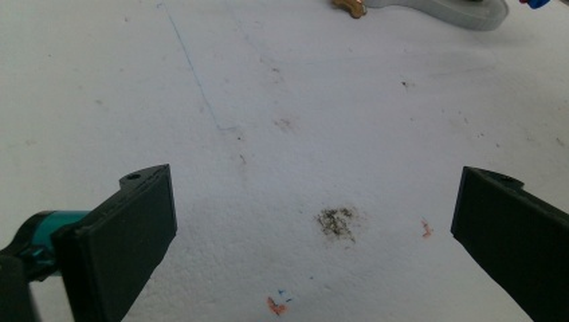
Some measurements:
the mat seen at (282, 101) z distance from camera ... 20.7 cm
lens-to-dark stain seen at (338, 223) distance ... 16.0 cm
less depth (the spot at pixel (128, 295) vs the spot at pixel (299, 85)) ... the spot at pixel (128, 295)
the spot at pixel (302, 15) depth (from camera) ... 28.5 cm
